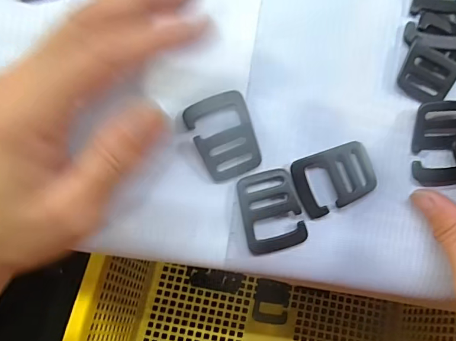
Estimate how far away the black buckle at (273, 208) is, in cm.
21.4
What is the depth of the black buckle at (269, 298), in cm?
38.8
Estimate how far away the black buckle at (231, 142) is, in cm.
20.9
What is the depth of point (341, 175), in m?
0.21
